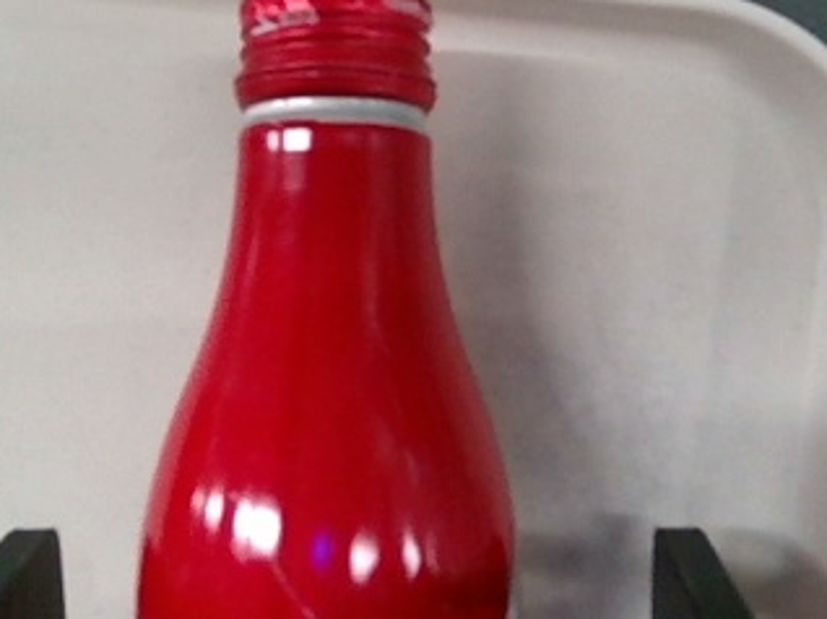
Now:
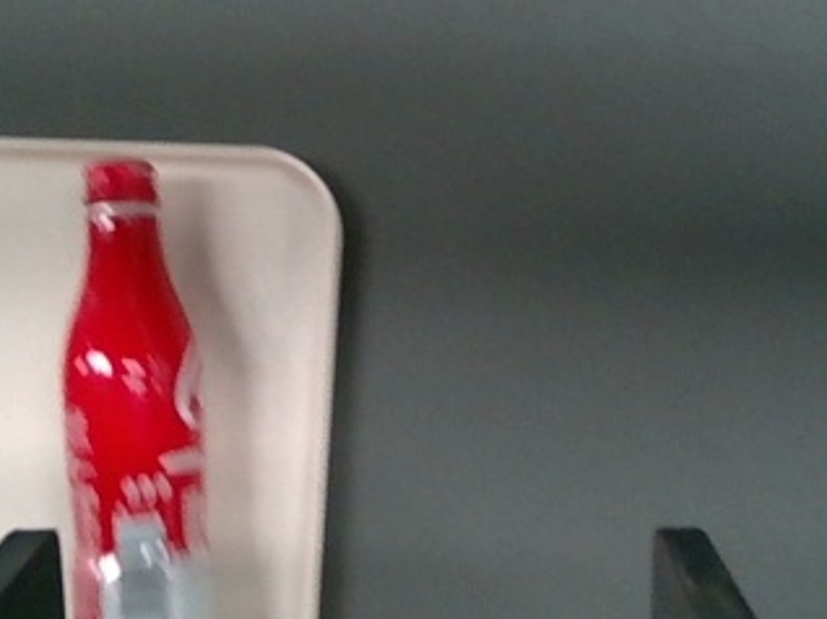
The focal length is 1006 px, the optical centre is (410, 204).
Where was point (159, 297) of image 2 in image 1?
[429, 372]
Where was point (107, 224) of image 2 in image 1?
[302, 150]
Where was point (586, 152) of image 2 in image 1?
out of view
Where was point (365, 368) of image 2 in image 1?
out of view
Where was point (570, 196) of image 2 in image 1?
out of view
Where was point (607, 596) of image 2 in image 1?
out of view
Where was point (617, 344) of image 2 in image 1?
out of view
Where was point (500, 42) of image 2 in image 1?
out of view
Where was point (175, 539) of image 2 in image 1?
out of view
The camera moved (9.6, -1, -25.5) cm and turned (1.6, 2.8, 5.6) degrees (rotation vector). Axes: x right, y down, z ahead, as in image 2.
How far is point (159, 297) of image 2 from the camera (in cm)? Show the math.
In image 1: (429, 372)
Lens distortion: small
Without the rotation = (429, 372) rotated by (-1.6, -2.8, -5.6) degrees = (398, 401)
Parallax in x = 398 − 159 = 239 px
Pixels from centre = 398 − 410 = -12 px
Depth = (focal length × move right − pixels from centre × move ahead) ÷ parallax = (1006 × 9.6 − (-12) × (-25.5)) ÷ 239 = (9657.6 − 306) ÷ 239 = 9351.6 ÷ 239 = 39.1 cm
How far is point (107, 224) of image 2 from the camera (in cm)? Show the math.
In image 1: (302, 150)
Lens distortion: small
Without the rotation = (302, 150) rotated by (-1.6, -2.8, -5.6) degrees = (249, 191)
Parallax in x = 249 − 107 = 142 px
Pixels from centre = 249 − 410 = -161 px
Depth = (focal length × move right − pixels from centre × move ahead) ÷ parallax = (1006 × 9.6 − (-161) × (-25.5)) ÷ 142 = (9657.6 − 4105.5) ÷ 142 = 5552.1 ÷ 142 = 39.1 cm
